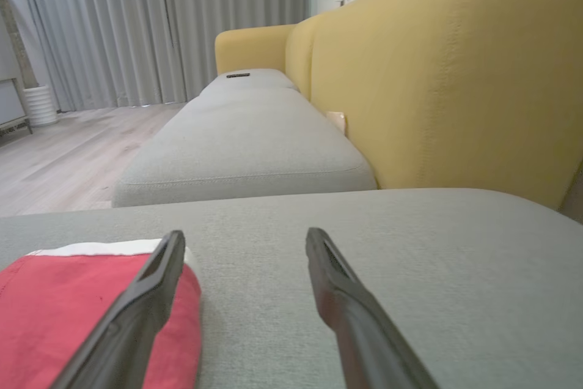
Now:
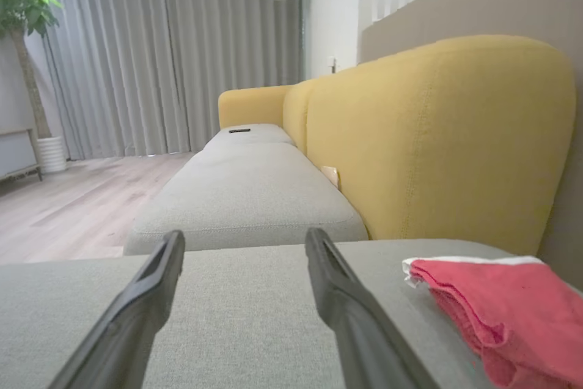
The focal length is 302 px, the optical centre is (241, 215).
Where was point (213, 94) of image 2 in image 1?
[210, 38]
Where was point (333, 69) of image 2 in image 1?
[342, 3]
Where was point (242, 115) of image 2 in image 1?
[241, 59]
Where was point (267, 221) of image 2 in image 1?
[267, 169]
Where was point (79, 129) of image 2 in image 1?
[67, 77]
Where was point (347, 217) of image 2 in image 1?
[355, 165]
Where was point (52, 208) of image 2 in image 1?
[44, 162]
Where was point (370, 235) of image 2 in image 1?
[379, 183]
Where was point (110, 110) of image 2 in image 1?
[99, 55]
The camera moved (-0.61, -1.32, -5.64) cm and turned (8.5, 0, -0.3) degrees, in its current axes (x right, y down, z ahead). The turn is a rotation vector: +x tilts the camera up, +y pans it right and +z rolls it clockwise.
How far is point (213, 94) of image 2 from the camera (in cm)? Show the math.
In image 1: (210, 38)
Lens distortion: small
With the camera's turn undone = (210, 38) rotated by (-8.5, 0, 0.3) degrees = (213, 94)
Shift in x = 213 − 213 = 0 px, too small to triangulate
Depth ≈ 360.0 cm
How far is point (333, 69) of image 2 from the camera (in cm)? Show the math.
In image 1: (342, 3)
Lens distortion: small
With the camera's turn undone = (342, 3) rotated by (-8.5, 0, 0.3) degrees = (334, 64)
Shift in y = 64 − 69 = -5 px, too small to triangulate
Depth ≈ 216.3 cm
